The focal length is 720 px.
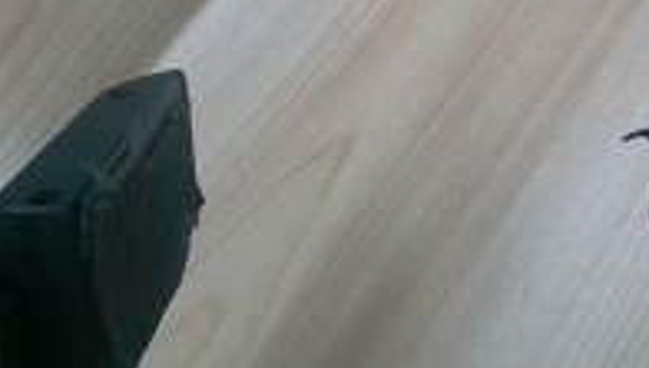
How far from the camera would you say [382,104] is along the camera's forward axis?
0.589 feet

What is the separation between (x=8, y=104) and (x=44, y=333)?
4.68 inches

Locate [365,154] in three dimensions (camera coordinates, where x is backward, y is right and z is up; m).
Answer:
(-0.177, 0.011, 0.008)

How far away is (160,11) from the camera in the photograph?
0.600 feet

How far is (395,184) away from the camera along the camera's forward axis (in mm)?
176

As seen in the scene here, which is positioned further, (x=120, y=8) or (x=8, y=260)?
(x=120, y=8)

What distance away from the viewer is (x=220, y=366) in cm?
16.7

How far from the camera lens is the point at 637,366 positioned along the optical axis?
6.62 inches

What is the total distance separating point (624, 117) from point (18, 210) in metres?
0.15

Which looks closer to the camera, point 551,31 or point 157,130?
point 157,130

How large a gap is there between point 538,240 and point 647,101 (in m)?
0.05

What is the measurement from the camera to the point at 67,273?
0.237 ft

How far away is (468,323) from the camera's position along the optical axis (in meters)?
0.17

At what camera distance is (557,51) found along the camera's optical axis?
7.21 inches

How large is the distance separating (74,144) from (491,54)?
12.6 centimetres

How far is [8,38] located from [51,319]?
128 mm

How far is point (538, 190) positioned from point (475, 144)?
0.02 meters

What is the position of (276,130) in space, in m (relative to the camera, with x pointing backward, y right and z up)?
(-0.178, -0.011, 0.013)

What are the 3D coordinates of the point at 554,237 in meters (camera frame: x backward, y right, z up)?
(-0.174, 0.057, -0.013)

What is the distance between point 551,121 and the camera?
17.9 cm
